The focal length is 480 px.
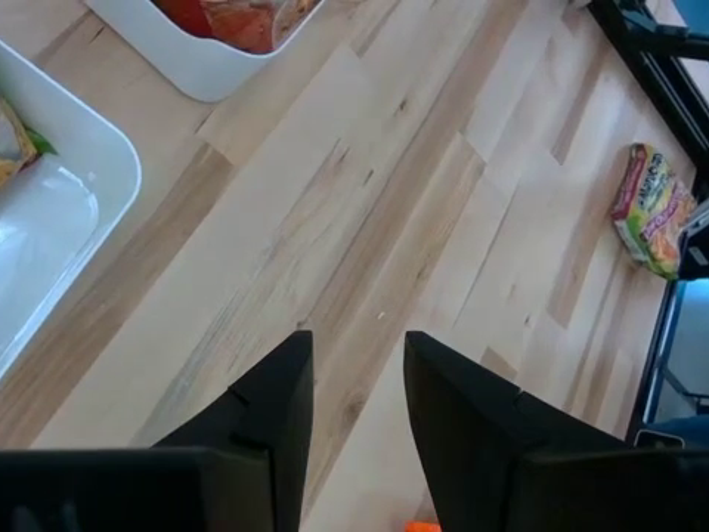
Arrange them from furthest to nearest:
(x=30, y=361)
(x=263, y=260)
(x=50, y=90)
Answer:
(x=263, y=260)
(x=30, y=361)
(x=50, y=90)

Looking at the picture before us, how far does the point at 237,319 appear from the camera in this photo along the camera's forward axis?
0.310m

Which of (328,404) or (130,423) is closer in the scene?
(130,423)

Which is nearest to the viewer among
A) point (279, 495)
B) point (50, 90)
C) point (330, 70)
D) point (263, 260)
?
point (279, 495)

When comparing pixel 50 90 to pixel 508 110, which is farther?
pixel 508 110

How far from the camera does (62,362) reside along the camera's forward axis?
25.0 centimetres

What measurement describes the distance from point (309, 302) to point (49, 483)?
12.16 inches

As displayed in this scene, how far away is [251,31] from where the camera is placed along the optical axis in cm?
24.8

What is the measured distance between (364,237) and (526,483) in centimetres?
32.2

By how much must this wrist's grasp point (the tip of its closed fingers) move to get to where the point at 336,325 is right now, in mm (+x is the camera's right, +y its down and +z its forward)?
(-15, 24, 243)

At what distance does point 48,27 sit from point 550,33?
50.6 cm

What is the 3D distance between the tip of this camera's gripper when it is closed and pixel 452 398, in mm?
35

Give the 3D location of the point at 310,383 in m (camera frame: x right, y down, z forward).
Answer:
(-0.008, 0.022, 0.090)

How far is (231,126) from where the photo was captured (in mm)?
325

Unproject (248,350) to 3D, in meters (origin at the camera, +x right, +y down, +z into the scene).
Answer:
(-0.071, 0.056, 0.312)

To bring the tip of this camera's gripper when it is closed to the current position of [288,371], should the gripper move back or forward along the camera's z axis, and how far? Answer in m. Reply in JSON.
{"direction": "back", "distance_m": 0.027}

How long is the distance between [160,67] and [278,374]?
277 mm

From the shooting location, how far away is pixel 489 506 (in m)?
0.067

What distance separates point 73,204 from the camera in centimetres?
26.0

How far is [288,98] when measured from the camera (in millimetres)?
353

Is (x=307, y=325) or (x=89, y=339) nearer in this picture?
(x=89, y=339)

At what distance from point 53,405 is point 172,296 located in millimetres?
88

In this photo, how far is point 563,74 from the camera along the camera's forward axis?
21.97 inches

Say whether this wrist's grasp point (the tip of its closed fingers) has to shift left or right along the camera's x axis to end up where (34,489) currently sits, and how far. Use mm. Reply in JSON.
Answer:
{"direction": "left", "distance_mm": 25}

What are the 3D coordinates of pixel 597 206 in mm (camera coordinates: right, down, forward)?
(273, -68, 565)

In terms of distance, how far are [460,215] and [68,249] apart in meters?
0.316

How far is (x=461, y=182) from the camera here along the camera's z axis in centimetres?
44.5
